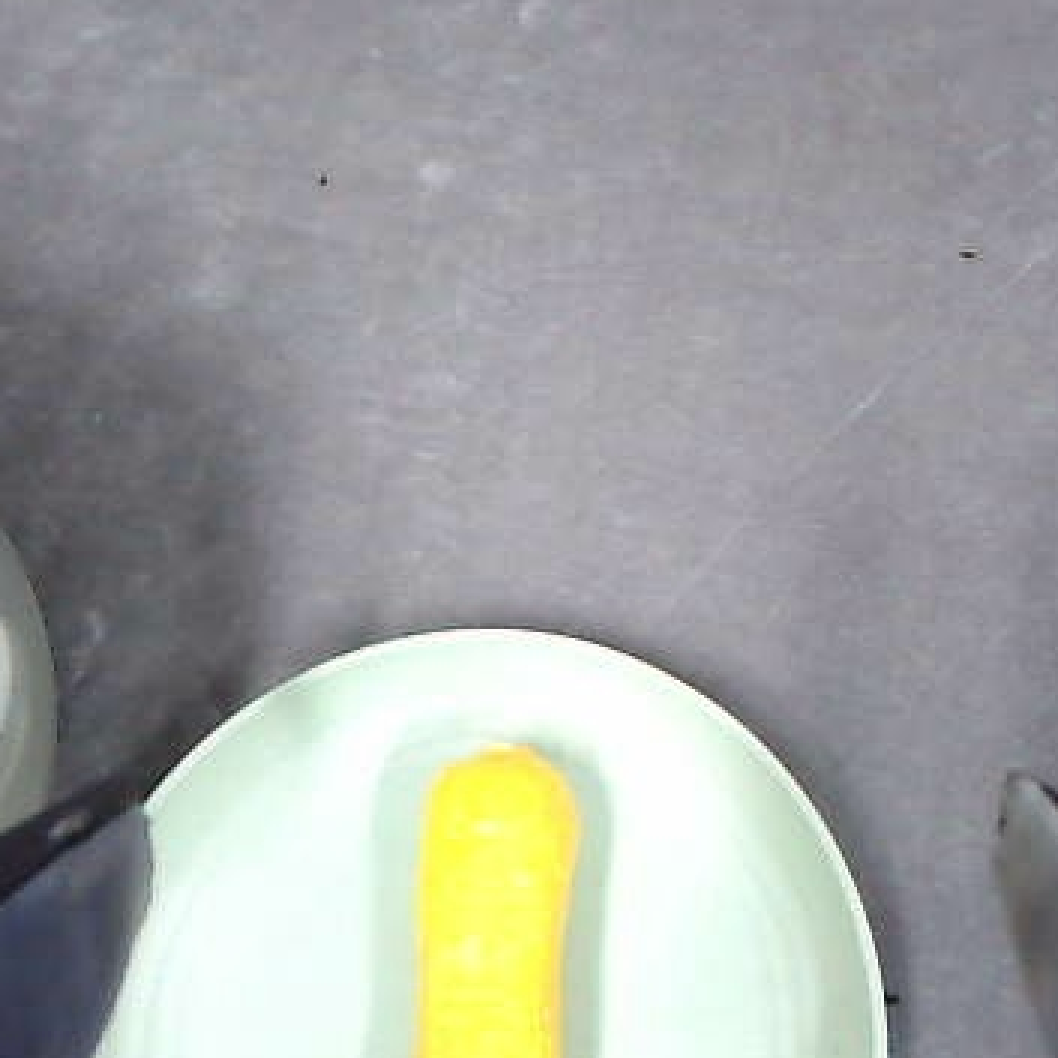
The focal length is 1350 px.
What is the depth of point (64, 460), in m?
0.431
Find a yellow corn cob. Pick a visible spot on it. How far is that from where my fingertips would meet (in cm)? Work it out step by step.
Where the fingertips would meet: pixel (574, 807), depth ≈ 13.4 cm
Yellow corn cob: pixel (502, 813), depth ≈ 32.9 cm
Forward = object depth - fingertip depth = 32.9 - 13.4 = 19.5 cm
Right of the fingertips ≈ -1.8 cm
Down from the fingertips ≈ 3.9 cm
Straight-line distance = sqrt(forward^2 + right^2 + down^2) = sqrt(19.5^2 + (-1.8)^2 + 3.9^2) = 20.0 cm
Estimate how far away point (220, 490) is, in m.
0.424
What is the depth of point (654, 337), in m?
0.443
